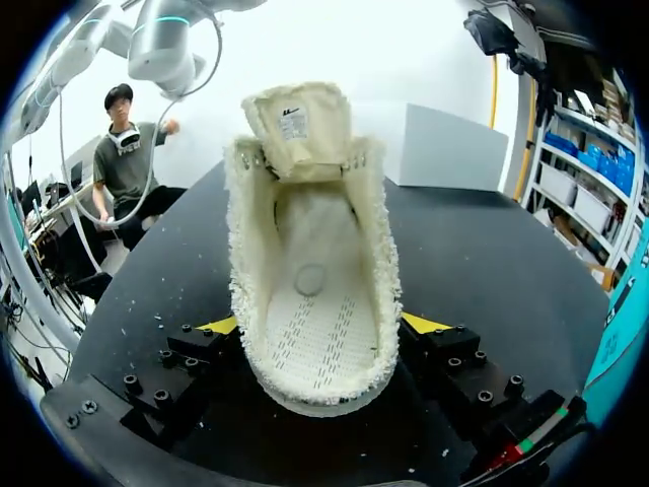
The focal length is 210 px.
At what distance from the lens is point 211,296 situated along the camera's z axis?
0.457 feet

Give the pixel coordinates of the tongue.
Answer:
(297, 127)

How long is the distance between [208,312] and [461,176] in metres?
0.445

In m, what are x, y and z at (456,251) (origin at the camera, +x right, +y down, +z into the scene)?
(0.135, 0.010, 0.191)

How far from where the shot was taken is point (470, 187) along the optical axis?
1.184 ft

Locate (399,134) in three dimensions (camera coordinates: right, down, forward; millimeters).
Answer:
(119, -175, 305)

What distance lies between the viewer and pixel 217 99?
1107 mm

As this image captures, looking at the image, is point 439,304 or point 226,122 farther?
point 226,122

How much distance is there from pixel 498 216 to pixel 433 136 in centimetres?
17.2

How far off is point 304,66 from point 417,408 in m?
1.615

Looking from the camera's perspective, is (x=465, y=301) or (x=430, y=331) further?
(x=465, y=301)

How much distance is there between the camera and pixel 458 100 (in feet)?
4.144

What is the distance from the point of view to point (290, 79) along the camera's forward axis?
1119 millimetres

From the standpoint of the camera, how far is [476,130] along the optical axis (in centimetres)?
28.8

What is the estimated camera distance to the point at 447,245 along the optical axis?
7.85 inches

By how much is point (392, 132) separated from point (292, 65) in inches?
50.19

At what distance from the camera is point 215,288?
14.6 cm

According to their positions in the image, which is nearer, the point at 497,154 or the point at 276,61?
the point at 497,154
